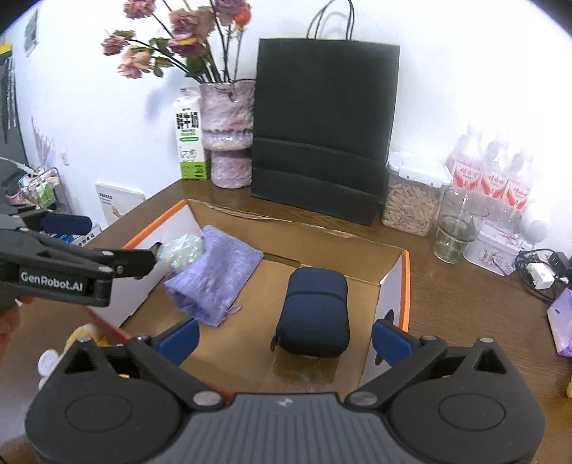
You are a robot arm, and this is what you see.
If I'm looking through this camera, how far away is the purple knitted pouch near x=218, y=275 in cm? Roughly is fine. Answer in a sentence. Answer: I'd say 32 cm.
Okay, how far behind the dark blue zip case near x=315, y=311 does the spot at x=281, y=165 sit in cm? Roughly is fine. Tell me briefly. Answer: 22 cm behind.
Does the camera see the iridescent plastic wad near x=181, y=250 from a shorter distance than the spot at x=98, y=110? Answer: Yes
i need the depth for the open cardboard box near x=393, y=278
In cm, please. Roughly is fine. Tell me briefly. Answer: 31 cm, roughly.
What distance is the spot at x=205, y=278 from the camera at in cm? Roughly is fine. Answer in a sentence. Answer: It's 30 cm away.
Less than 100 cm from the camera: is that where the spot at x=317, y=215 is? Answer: Yes
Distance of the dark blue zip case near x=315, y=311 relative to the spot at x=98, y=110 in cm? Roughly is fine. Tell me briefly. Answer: Looks like 114 cm.
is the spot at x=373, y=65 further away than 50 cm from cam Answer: No
